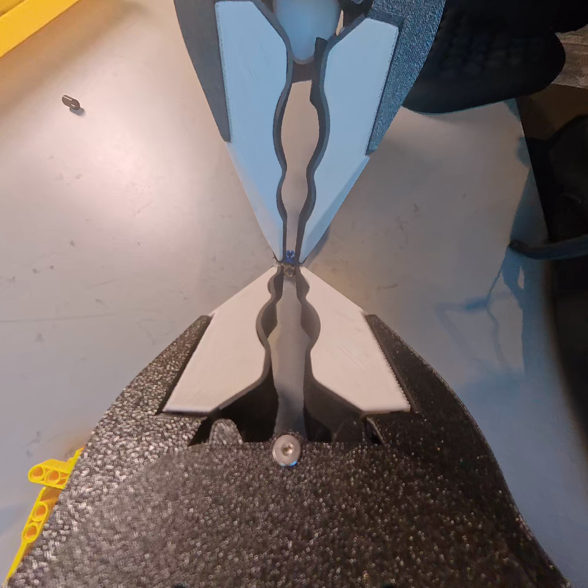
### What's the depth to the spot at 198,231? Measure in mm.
Approx. 177 millimeters

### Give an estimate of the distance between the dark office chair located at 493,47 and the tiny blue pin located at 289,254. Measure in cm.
Approx. 26.5 centimeters

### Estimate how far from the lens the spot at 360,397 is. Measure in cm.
Approx. 6.7 centimeters

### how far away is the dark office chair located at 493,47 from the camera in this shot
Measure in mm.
Approx. 213 millimeters

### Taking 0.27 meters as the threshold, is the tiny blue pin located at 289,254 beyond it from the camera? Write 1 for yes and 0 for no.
0

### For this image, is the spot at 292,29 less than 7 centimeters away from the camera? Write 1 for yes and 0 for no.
0

